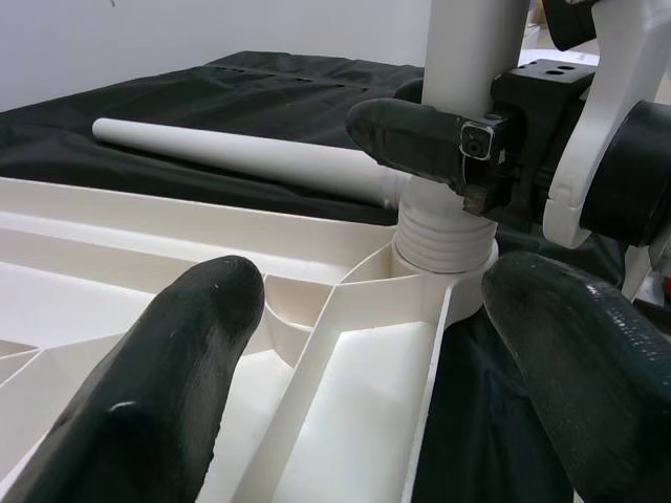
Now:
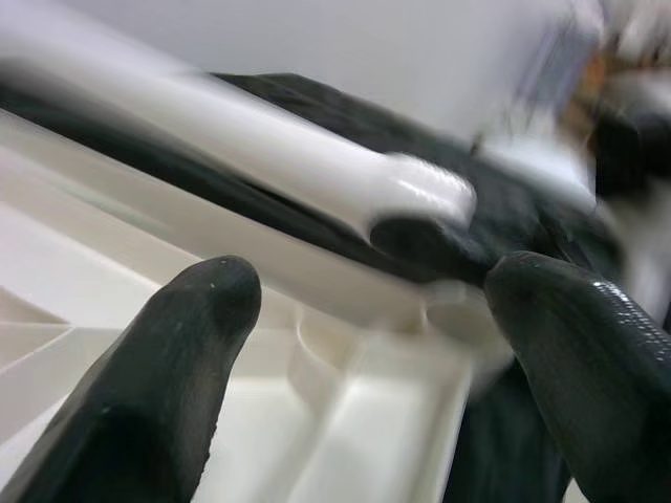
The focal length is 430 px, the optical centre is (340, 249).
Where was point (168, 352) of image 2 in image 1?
on the gripper
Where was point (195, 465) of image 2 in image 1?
on the gripper
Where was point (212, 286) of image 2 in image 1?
on the gripper
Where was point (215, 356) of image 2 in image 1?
on the gripper
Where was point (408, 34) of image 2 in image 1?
out of view
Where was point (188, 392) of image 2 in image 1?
on the gripper
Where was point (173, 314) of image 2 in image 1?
on the gripper
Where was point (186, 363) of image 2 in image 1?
on the gripper
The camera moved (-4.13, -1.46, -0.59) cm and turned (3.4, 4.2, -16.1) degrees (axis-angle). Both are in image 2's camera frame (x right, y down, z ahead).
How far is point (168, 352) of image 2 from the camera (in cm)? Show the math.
Match in image 1: it moves with the camera, so can't triangulate
Depth ≈ 6.1 cm
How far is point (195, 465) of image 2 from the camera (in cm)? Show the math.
Match in image 1: it moves with the camera, so can't triangulate
Depth ≈ 6.7 cm
